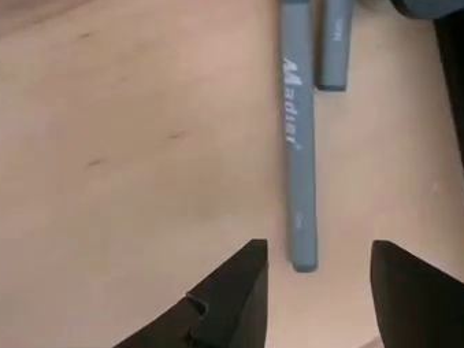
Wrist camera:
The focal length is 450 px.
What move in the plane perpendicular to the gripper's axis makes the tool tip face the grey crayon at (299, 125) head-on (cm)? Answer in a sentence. The offset is 0.6 centimetres left and 2.9 centimetres up.
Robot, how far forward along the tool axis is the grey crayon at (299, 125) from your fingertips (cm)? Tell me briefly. 1.5 centimetres more.
